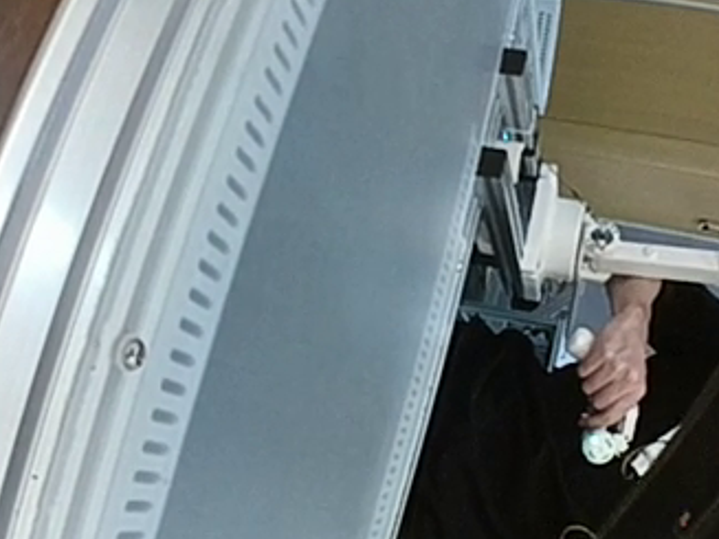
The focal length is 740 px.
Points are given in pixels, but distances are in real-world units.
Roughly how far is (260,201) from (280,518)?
179mm

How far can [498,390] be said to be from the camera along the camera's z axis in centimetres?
103.6

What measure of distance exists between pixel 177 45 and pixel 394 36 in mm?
205

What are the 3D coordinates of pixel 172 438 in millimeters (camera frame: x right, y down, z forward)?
(-68, 62, 259)

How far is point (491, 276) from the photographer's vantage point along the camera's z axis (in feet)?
3.184

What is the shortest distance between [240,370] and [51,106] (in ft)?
0.511

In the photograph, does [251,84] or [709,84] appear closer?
[251,84]

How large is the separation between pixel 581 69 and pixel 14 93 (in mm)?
2752

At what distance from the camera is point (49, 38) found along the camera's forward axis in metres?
0.171

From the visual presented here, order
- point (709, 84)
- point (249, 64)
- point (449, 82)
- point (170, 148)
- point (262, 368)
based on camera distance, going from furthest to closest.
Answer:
point (709, 84) > point (449, 82) > point (262, 368) > point (249, 64) > point (170, 148)

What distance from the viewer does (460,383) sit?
105.7cm

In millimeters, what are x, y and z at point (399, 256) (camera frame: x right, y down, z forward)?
(26, -9, 488)

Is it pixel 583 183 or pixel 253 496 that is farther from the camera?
pixel 583 183

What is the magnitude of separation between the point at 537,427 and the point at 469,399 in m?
0.106

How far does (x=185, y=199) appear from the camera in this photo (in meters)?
0.243

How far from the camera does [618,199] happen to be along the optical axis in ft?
9.073

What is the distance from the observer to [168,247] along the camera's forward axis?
0.237m

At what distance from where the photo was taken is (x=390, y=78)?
1.349 feet

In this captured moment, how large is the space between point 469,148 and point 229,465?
0.406 metres

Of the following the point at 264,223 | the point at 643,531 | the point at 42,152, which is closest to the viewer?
the point at 643,531

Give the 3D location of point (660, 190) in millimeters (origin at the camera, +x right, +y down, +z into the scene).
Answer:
(1133, -291, 2622)

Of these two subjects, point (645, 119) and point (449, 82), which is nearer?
point (449, 82)

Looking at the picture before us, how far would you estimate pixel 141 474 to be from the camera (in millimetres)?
244
